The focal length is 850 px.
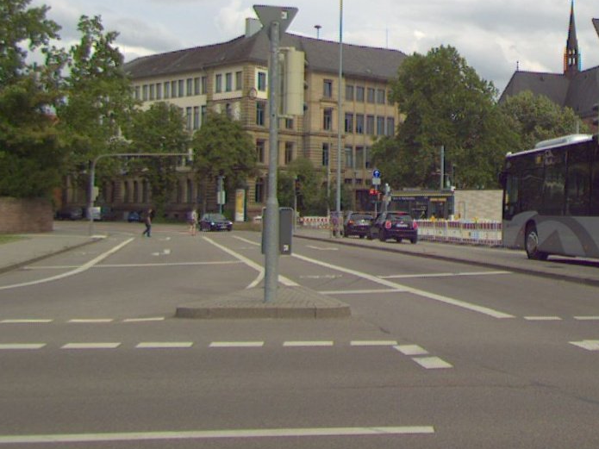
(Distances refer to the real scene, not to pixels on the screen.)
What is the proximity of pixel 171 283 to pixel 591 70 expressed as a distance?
8284mm

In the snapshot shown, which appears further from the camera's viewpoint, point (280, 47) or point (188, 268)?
point (188, 268)

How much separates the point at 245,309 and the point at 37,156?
53.4 meters

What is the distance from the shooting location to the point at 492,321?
9.29m

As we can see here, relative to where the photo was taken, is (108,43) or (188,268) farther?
(108,43)

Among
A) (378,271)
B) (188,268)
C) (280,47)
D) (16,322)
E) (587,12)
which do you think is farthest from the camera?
(188,268)

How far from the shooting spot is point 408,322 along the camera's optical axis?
9191mm

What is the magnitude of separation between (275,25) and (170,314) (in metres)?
3.80

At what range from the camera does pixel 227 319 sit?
9.55m

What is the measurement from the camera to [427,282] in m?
14.2

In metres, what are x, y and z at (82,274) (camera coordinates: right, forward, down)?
(-4.23, 17.94, 0.93)

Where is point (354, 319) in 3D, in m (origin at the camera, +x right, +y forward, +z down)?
(0.63, 9.47, 1.01)

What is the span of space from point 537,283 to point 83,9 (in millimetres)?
58126

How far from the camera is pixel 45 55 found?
6346 cm

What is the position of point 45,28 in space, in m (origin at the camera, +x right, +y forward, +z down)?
(-18.45, 65.95, -14.01)

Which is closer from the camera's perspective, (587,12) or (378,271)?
(587,12)

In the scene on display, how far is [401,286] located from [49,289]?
5.50 meters

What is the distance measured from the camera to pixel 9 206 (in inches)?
2303

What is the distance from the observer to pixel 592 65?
14.7 meters

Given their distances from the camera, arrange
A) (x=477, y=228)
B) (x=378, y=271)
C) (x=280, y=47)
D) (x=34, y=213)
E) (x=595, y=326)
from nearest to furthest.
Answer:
(x=595, y=326) < (x=280, y=47) < (x=378, y=271) < (x=477, y=228) < (x=34, y=213)

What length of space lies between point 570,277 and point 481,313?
16.8ft

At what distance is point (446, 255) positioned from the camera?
20.9 metres

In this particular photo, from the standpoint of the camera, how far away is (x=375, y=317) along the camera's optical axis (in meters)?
9.60
